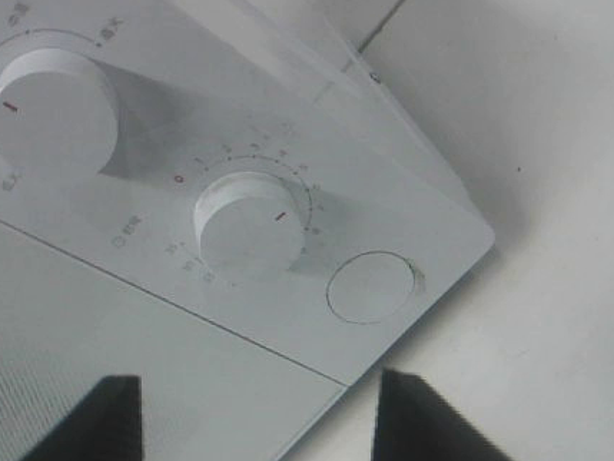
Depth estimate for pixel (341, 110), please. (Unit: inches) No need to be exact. 10 in.
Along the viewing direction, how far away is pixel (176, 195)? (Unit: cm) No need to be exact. 24 cm.
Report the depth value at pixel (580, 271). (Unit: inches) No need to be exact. 11 in.
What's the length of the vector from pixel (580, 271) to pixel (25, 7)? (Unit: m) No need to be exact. 0.21 m.
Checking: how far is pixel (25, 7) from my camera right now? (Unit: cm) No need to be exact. 20 cm.
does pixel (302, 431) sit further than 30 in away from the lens No.
